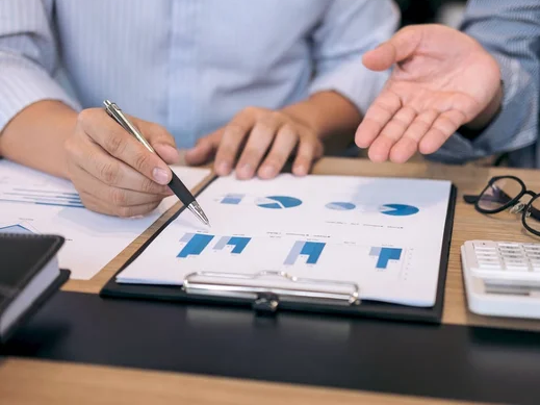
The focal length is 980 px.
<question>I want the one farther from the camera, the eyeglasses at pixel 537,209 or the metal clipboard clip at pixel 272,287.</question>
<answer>the eyeglasses</answer>
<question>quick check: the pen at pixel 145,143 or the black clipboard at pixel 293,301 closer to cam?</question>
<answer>the black clipboard</answer>
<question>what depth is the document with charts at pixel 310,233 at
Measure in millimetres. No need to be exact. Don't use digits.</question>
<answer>seven hundred fifteen millimetres</answer>
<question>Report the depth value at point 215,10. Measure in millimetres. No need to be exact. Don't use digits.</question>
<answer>one thousand nineteen millimetres</answer>
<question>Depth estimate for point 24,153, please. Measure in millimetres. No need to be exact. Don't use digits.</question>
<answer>eight hundred sixty-five millimetres</answer>
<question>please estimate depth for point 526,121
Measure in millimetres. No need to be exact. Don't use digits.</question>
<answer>one thousand eight millimetres</answer>
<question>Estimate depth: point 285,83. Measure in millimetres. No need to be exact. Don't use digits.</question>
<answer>one thousand one hundred eleven millimetres</answer>
